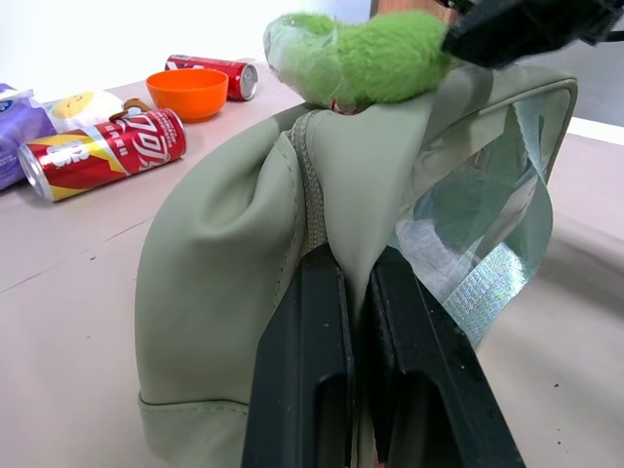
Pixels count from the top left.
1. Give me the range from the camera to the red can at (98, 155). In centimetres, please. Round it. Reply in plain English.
The depth of the red can at (98, 155) is 34 cm.
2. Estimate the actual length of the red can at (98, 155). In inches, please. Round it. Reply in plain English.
Lengthwise, the red can at (98, 155) comes in at around 6 in.
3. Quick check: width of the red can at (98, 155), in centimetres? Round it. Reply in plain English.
Edge to edge, the red can at (98, 155) spans 5 cm.
